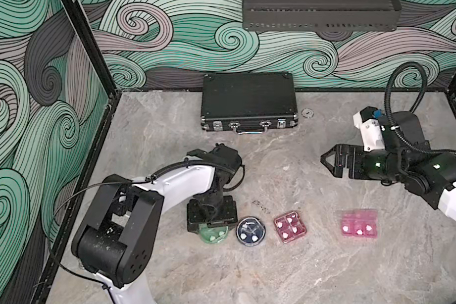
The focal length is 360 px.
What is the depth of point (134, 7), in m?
1.043
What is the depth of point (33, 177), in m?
0.873
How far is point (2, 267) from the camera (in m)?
0.770
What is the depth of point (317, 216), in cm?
94.2
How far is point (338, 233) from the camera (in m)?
0.912
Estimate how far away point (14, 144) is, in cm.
80.9
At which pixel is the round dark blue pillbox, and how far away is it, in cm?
(250, 230), 90.1 cm
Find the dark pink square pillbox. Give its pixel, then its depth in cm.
(289, 226), 91.0 cm
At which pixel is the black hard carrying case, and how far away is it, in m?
(255, 104), 1.131 m
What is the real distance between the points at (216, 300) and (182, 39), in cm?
75.2
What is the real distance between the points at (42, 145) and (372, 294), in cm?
87.5
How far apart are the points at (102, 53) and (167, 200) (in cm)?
79.8
